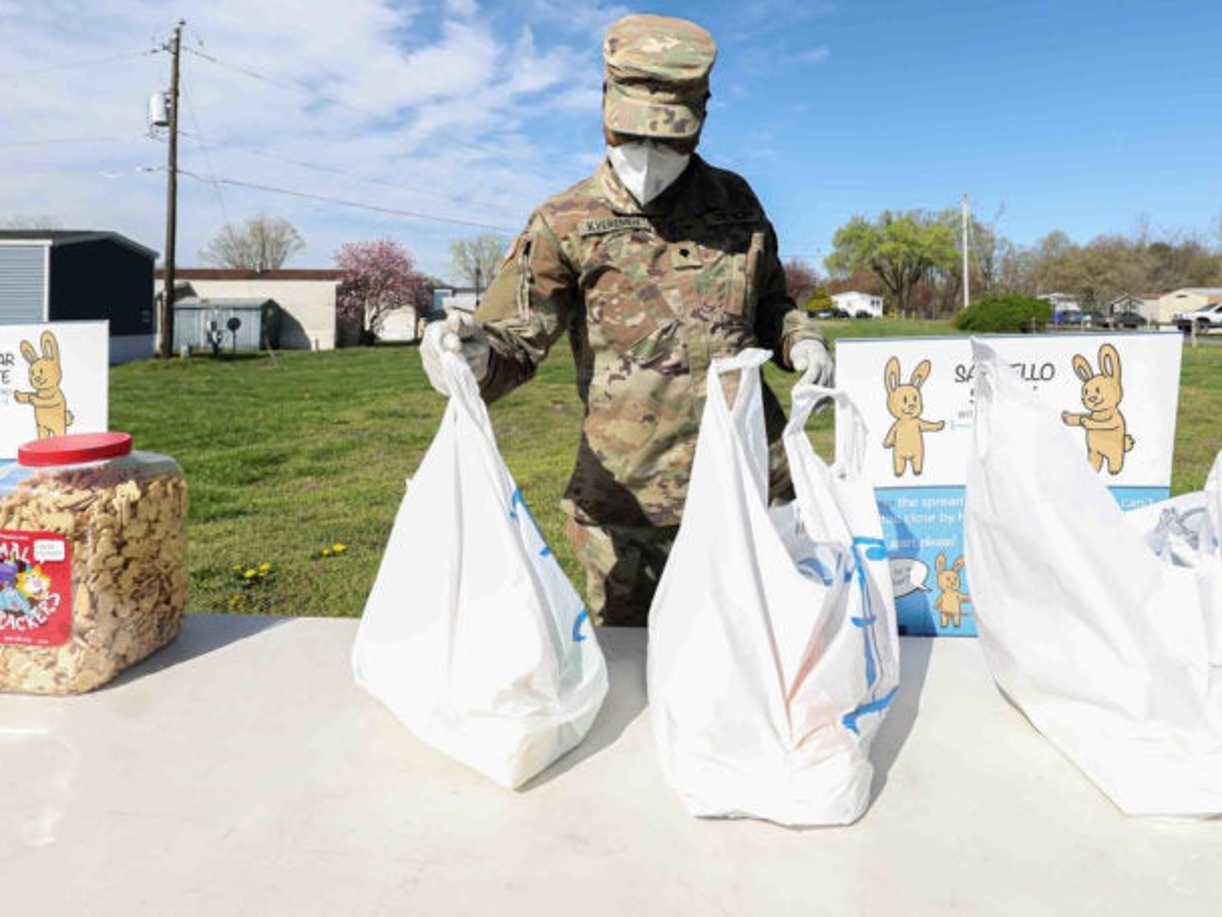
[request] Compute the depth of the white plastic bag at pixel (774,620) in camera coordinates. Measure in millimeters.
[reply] Roughly 1015 millimeters.
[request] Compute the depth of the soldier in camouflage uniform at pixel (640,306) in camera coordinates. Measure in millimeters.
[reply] Roughly 1533 millimeters.
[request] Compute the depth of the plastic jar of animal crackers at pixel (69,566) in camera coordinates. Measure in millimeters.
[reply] Roughly 1152 millimeters.
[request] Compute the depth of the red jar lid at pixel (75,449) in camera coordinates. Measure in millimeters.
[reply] Roughly 1203 millimeters.
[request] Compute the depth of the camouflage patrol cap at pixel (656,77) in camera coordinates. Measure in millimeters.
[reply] Roughly 1369 millimeters.
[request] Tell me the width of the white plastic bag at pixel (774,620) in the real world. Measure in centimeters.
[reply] 24.5 centimeters
